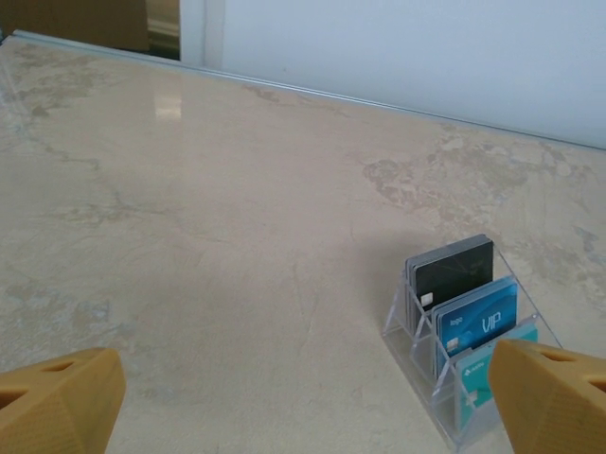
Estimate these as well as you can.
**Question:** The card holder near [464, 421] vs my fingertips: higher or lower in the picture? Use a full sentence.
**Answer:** The card holder near [464, 421] is lower in the picture.

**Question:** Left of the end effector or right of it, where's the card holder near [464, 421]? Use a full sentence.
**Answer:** For alignment with the card holder, the direction of travel is right.

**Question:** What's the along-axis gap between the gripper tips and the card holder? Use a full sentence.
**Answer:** For the fingertips to be even with the card holder, the arm must advance 10.0 centimetres.

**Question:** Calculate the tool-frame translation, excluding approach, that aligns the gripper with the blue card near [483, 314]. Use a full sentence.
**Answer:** To line the gripper up with the blue card near [483, 314] in its own frame, it should move 13.7 centimetres right and 11.0 centimetres down.

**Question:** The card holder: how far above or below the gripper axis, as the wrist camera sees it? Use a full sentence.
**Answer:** The up/down move of the end effector in its own frame that lines it up with the card holder is 16.2 centimetres down.

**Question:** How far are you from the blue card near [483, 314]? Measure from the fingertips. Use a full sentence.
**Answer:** The blue card near [483, 314] lies roughly 23.1 centimetres from the fingertips.

